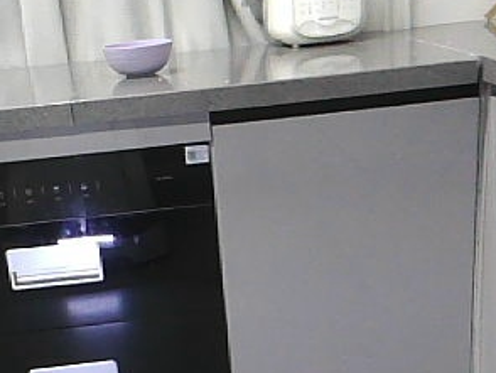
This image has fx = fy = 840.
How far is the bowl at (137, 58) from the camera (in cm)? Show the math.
Real size ≈ 11.2 cm
Opposite edges: (107, 61), (168, 55)
Size in pixels = sqrt((168 - 107)^2 + (61 - 55)^2) = 61 px
Distance from the camera = focal length * real size / size in pixels = 840 * 11.2 / 61 = 154.2 cm
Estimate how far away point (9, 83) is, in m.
1.662
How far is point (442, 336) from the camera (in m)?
1.593
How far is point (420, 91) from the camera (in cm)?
140.8
